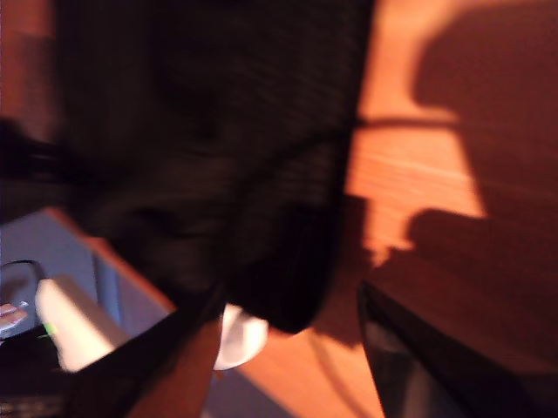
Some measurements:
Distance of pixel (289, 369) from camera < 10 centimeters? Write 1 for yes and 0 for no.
0
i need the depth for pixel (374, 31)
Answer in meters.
0.137 meters
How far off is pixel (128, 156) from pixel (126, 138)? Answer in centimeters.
1.1 centimeters
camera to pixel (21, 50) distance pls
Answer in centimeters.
42.7 centimeters
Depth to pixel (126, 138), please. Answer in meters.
0.257 meters
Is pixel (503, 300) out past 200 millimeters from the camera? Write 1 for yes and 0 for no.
0
